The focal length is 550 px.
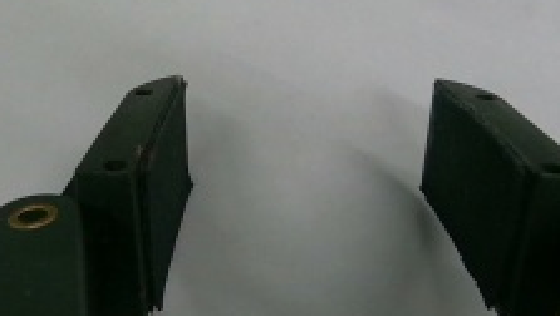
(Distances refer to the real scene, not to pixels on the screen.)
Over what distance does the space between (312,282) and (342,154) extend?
0.03 metres

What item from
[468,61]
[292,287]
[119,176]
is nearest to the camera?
[119,176]

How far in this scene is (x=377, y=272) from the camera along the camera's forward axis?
105 millimetres

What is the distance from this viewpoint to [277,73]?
120 millimetres

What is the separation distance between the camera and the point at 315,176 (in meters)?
0.11

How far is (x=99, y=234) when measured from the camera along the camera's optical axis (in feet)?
0.22

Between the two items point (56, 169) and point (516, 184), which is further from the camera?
point (56, 169)

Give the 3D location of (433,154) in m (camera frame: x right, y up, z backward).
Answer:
(0.026, 0.001, -0.095)

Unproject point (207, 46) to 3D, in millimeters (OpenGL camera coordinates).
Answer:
(-17, 25, -121)

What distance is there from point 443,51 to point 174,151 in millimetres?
75

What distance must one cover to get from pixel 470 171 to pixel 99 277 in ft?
0.18

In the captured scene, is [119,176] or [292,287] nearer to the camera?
[119,176]

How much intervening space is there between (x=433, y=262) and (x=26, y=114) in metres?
0.09

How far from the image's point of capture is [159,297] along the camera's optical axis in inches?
2.98

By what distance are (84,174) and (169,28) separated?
6.6 cm

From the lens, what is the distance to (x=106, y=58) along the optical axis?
0.12 meters

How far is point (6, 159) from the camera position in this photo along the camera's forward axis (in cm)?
10.4

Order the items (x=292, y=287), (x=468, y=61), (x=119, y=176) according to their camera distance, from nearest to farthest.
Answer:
(x=119, y=176)
(x=292, y=287)
(x=468, y=61)

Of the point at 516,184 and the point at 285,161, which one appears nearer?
the point at 516,184

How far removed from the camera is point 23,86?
0.365 ft

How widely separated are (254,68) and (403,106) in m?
0.03

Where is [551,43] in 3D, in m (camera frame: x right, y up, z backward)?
(0.067, 0.028, -0.134)

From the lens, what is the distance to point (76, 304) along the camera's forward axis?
0.05 m
